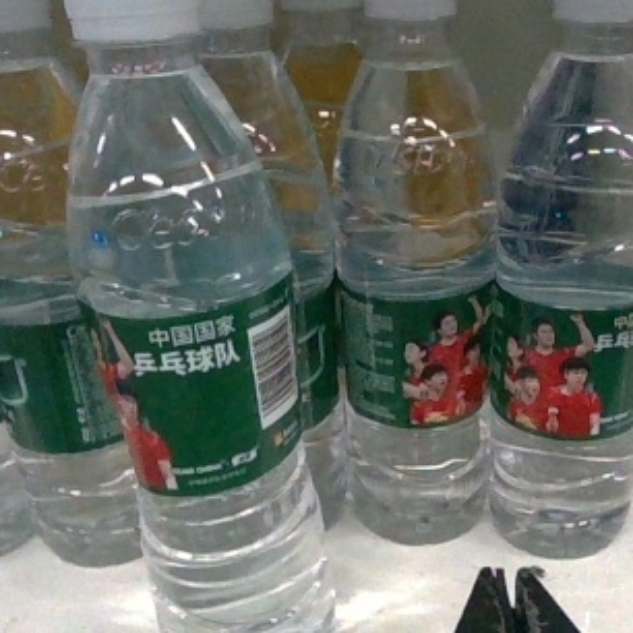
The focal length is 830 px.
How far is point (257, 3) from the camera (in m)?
0.268
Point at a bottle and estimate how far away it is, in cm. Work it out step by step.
Pixel: (174, 226)
Edge pixels: (101, 345), (291, 302)
Apparent size = sqrt((291 - 101)**2 + (345 - 302)**2) = 195 px
Physical size ~ 5.2 cm
Depth = focal length * physical size / apparent size = 830 * 5.2 / 195 = 22.1 cm
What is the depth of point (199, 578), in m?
0.254
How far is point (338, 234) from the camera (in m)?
0.302
